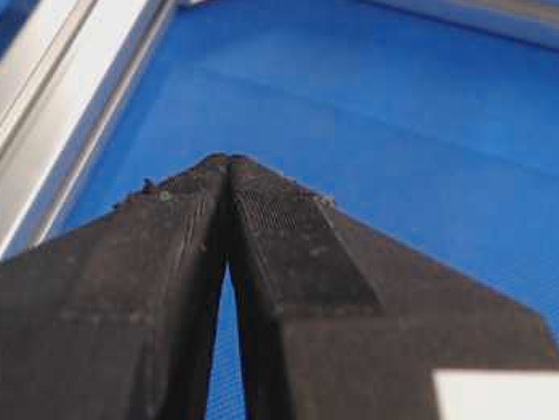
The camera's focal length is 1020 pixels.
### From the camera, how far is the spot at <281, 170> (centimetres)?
Approx. 30.3 centimetres

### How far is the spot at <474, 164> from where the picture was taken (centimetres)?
Approx. 31.2 centimetres

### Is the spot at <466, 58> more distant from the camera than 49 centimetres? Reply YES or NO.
NO

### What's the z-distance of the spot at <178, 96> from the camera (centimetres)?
Approx. 31.7 centimetres

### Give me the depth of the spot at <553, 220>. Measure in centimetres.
Approx. 30.2 centimetres

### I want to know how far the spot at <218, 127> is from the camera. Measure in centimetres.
Approx. 31.1 centimetres

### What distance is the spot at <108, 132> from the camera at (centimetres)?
Approx. 30.1 centimetres

